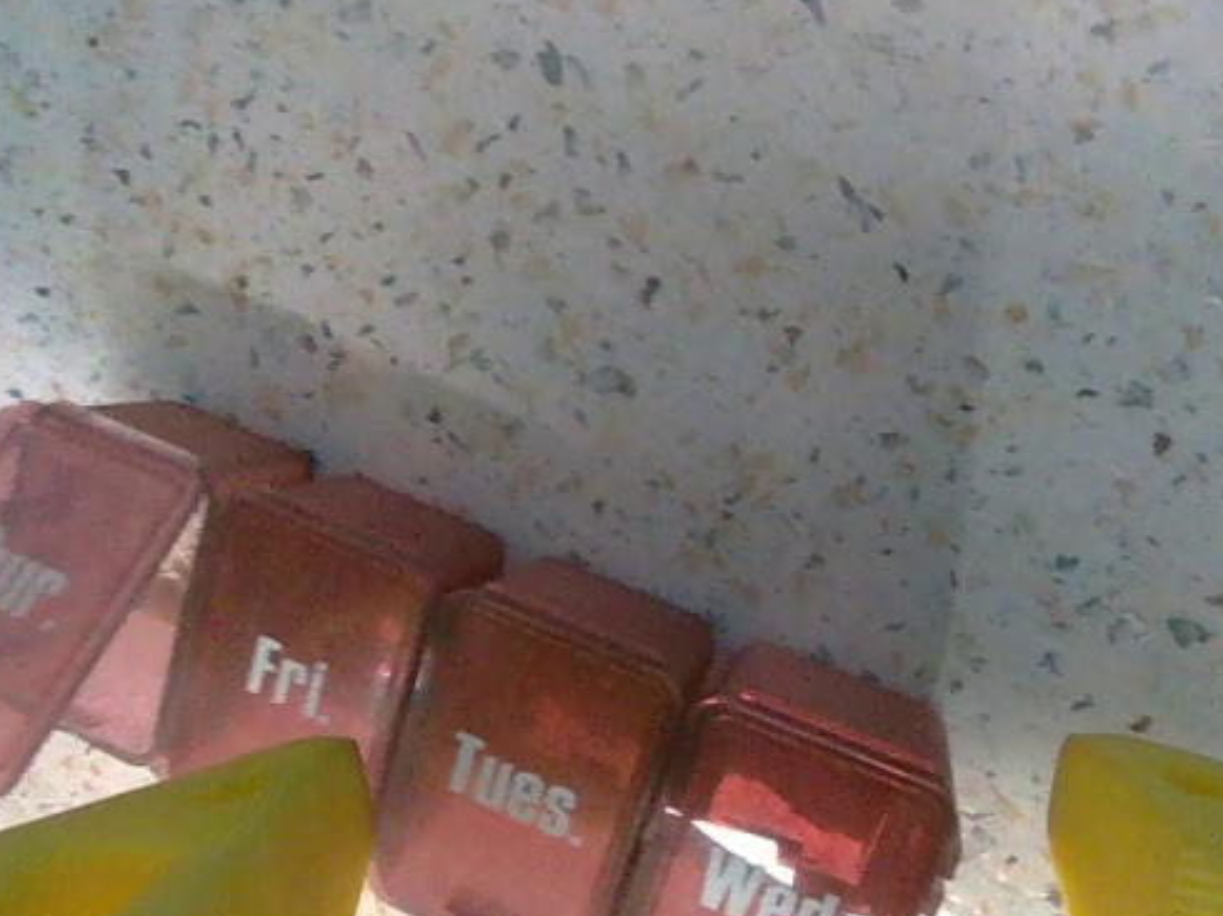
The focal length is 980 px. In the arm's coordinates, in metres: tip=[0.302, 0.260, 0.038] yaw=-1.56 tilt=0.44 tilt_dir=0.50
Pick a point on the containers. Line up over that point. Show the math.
Containers: pixel (516, 764)
Going straight down, the gripper lands at: (713, 777)
Gap right in the picture ~ -0.021 m
Gap up in the picture ~ -0.001 m
Picture right, in the arm's axes = (cos(yaw), sin(yaw)) = (cos(-1.56), sin(-1.56)) = (0.011, -1.000)
Picture up, in the arm's axes = (-sin(yaw), cos(yaw)) = (1.000, 0.011)
Move = gap right * picture right + gap up * picture up = -0.021 * (0.011, -1.000) + (-0.001) * (1.000, 0.011) = (-0.001, 0.021) m
New position = tip + move = (0.302, 0.260) + (-0.001, 0.021) = (0.301, 0.281) m
Distance to move = sqrt((-0.001)**2 + 0.021**2) = 0.021 m
Lined up before moving (within 0.02 m)? 0.021 >= 0.02, so no
